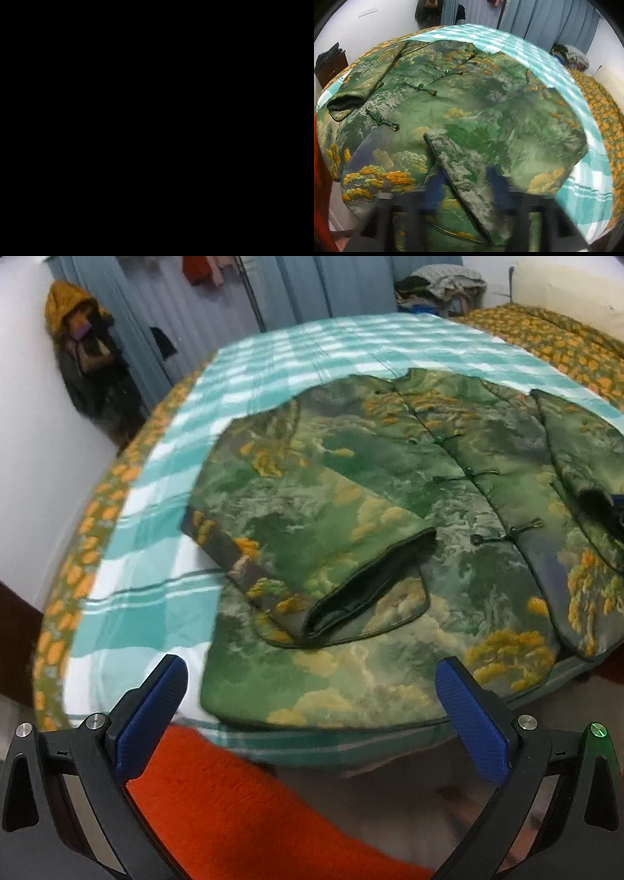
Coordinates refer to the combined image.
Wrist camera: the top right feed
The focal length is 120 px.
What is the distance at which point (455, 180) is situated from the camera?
9.6 cm

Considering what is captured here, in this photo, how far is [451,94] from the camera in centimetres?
19.3

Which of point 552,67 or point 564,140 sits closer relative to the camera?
point 564,140

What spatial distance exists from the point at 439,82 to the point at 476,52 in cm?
25.4

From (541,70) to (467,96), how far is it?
1.948 ft

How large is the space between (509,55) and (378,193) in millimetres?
720

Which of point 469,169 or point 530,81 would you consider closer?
point 469,169

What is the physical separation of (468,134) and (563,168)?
0.457ft

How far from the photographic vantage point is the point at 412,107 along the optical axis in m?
0.160

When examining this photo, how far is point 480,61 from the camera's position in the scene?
0.312m

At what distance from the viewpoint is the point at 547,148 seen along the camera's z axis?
136mm

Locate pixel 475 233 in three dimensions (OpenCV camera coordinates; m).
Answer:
(0.009, 0.102, 0.089)

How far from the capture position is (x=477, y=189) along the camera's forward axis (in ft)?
0.310

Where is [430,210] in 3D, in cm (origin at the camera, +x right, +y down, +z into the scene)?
(-2.4, 5.0, 6.3)

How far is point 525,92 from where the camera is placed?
24.9cm

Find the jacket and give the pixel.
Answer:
(469, 97)

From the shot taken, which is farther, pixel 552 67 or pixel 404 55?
pixel 552 67

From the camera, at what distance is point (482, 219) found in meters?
0.079
